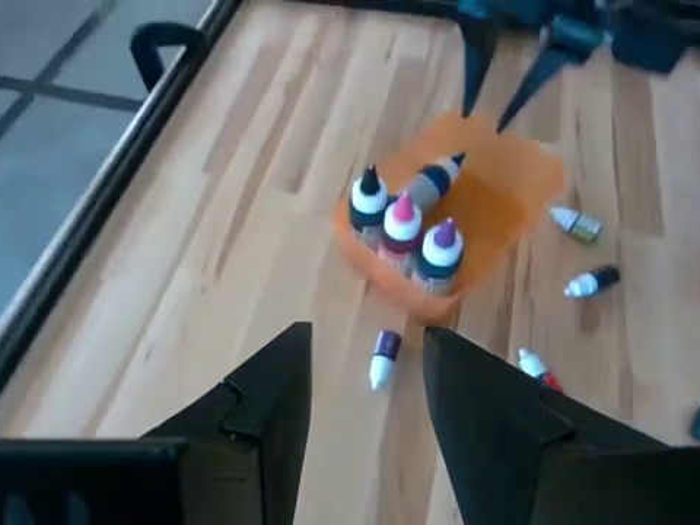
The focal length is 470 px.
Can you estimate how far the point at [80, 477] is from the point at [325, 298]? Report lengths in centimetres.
about 39.9 centimetres

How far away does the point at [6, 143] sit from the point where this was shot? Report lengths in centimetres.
about 166.4 centimetres

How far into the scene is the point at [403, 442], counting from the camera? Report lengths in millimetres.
about 368 millimetres

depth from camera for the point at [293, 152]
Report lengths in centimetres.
about 52.3 centimetres

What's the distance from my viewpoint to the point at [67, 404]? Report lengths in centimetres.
about 38.4 centimetres

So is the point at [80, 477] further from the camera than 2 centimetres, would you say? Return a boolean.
true

